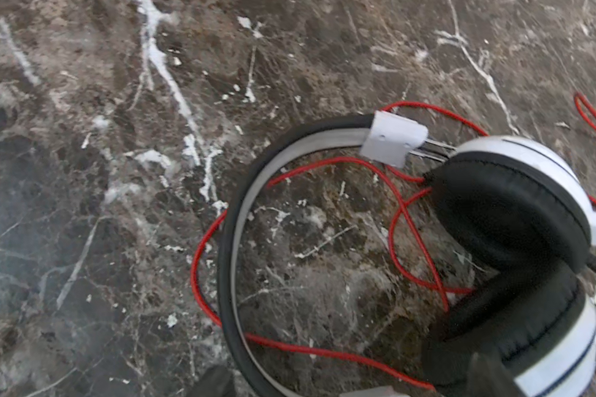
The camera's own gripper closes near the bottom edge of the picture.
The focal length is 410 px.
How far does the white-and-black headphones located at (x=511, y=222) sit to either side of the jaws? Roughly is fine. 96 millimeters right.
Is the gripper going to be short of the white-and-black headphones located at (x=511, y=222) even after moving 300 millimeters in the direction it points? Nope.
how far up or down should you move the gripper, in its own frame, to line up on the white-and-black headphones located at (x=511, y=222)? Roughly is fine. 60 millimeters down.
